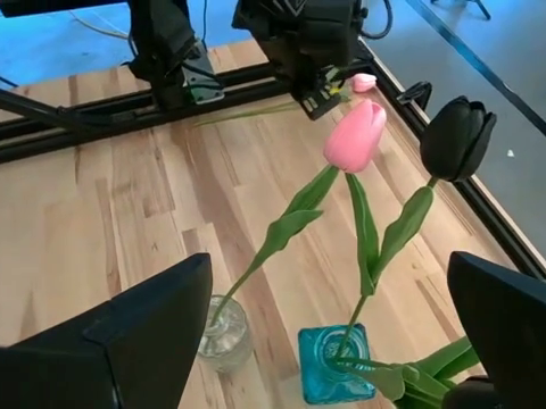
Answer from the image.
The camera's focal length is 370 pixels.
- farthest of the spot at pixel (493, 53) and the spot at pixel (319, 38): spot at pixel (493, 53)
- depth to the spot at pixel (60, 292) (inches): 18.9
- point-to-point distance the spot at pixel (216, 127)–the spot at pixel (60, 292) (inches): 13.1
